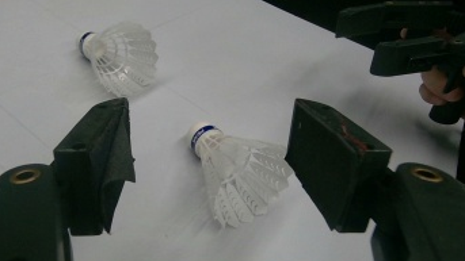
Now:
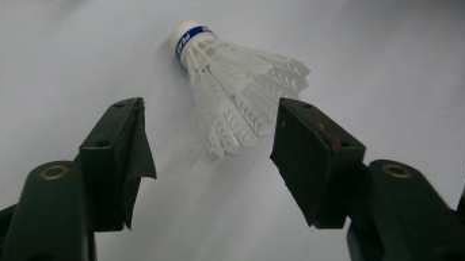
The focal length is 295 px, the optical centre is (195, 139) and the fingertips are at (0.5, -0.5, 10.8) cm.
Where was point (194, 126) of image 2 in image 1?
[201, 201]
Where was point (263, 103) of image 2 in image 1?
[259, 188]
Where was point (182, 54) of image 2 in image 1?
[196, 144]
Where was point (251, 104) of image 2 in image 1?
[249, 188]
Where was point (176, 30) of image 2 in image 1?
[193, 127]
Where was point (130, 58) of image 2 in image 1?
[153, 146]
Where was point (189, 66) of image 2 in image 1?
[201, 153]
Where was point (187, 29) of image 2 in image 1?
[202, 126]
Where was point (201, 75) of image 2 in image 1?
[211, 158]
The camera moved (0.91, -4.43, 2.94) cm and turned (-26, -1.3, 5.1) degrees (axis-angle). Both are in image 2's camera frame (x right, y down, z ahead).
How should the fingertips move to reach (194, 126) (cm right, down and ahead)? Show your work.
In image 1: (201, 201)
Lens distortion: small
With the camera's turn undone = (201, 201) rotated by (26, 1.3, -5.1) degrees = (207, 64)
Parallax in y = 64 - 126 = -62 px
Pixels from centre = 64 - 139 = -75 px
Depth = (focal length * move down - pixels from centre * move ahead) / parallax = (295 * (-4.43) - (-75) * 2.94) / (-62) = (-1306.85 - (-220.5)) / (-62) = -1086.35 / (-62) = 17.5 cm
Right of the camera = (x - centre x) * depth / focal length = (194 - 195) * 17.5 / 295 = -0.1 cm
Down from the camera = (y - centre y) * depth / focal length = (126 - 139) * 17.5 / 295 = -0.8 cm
From the fingertips = (right, down, depth) - fingertips = (-0.1, -0.8, 17.5) - (0.5, -0.5, 10.8) = (-0.6, -0.3, 6.7) cm
If I closed now, would that point be between the fingertips? no
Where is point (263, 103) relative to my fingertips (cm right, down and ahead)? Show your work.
In image 1: (259, 188)
Lens distortion: small
With the camera's turn undone = (259, 188) rotated by (26, 1.3, -5.1) degrees = (267, 45)
Parallax in y = 45 - 103 = -58 px
Pixels from centre = 45 - 139 = -94 px
Depth = (focal length * move down - pixels from centre * move ahead) / parallax = (295 * (-4.43) - (-94) * 2.94) / (-58) = (-1306.85 - (-276.36)) / (-58) = -1030.49 / (-58) = 17.8 cm
Right of the camera = (x - centre x) * depth / focal length = (263 - 195) * 17.8 / 295 = 4.1 cm
Down from the camera = (y - centre y) * depth / focal length = (103 - 139) * 17.8 / 295 = -2.2 cm
From the fingertips = (right, down, depth) - fingertips = (4.1, -2.2, 17.8) - (0.5, -0.5, 10.8) = (3.6, -1.7, 7.0) cm
If I closed now, would that point be between the fingertips? no
